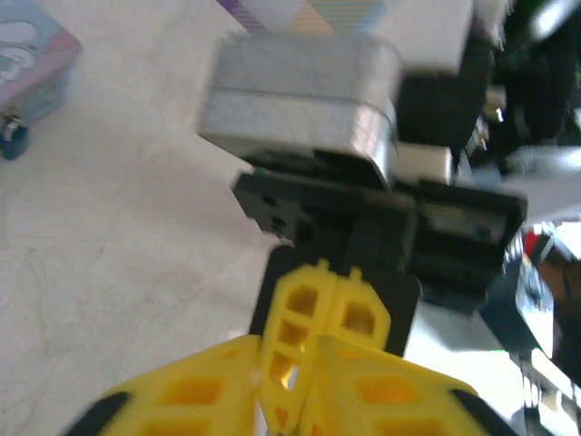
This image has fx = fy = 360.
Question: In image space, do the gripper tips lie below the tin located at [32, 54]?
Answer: yes

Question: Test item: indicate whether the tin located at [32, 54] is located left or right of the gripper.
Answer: left

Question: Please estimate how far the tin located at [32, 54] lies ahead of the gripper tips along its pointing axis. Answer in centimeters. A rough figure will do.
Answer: 25

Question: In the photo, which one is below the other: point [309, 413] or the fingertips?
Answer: point [309, 413]

